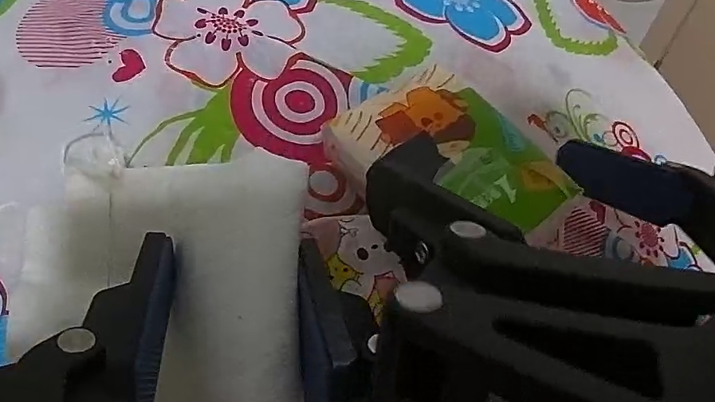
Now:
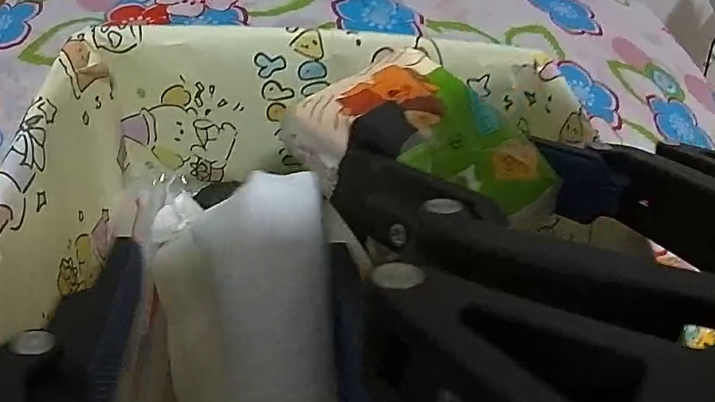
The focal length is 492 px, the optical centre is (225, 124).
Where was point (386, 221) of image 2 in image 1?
on the gripper
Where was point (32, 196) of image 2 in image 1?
out of view
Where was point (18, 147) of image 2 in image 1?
out of view
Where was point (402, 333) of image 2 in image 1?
on the gripper
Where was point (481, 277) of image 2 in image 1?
on the gripper
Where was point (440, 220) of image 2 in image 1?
on the gripper
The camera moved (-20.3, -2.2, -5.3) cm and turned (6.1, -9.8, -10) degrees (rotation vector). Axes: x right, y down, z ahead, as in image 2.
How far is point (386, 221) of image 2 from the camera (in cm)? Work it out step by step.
Same point in image 1: it moves with the camera, so can't triangulate
Depth by eye ≈ 9.2 cm
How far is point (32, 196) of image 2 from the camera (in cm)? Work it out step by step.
Same point in image 1: out of view, so can't triangulate
Depth by eye ≈ 13.6 cm
